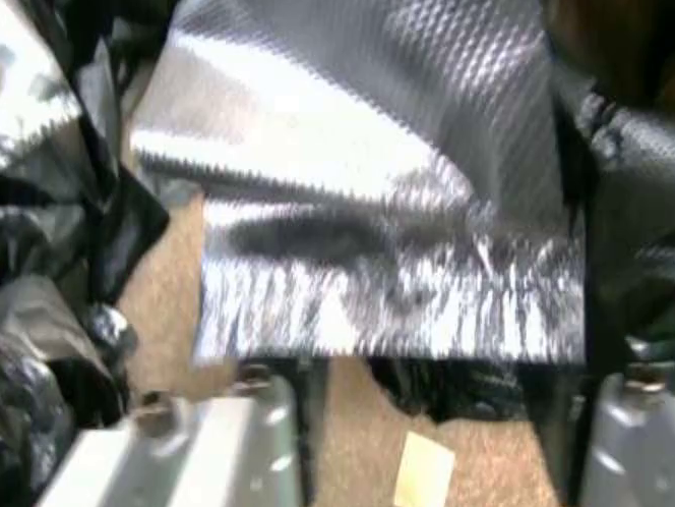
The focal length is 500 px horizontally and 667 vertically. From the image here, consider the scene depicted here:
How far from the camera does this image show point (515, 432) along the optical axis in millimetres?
338

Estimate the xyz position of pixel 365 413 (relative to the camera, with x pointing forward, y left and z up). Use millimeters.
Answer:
(350, -20, -85)

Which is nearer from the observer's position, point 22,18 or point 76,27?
point 22,18

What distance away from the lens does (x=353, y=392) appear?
35.6 centimetres

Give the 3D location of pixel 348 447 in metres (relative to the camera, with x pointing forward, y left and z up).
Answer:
(0.344, -0.008, -0.101)

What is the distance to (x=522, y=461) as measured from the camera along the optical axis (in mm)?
331

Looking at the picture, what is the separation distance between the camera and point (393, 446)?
1.119 ft

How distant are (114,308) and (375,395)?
216mm

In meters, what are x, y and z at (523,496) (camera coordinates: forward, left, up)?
(0.324, -0.125, -0.123)

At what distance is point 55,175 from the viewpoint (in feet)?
1.22

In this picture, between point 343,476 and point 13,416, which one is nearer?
point 13,416

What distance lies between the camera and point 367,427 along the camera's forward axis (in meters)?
0.35

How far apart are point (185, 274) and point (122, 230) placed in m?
0.06

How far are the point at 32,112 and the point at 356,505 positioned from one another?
0.28m

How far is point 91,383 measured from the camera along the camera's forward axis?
13.11 inches

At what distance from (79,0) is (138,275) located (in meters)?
0.18

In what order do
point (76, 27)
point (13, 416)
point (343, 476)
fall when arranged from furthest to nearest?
point (76, 27) > point (343, 476) > point (13, 416)

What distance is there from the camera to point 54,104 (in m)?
0.34

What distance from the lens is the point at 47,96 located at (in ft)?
1.11

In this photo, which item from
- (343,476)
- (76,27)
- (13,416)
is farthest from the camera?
(76,27)

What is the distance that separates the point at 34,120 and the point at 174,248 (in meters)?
0.12

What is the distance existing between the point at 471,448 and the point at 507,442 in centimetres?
2.6

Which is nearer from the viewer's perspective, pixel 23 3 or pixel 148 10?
pixel 23 3
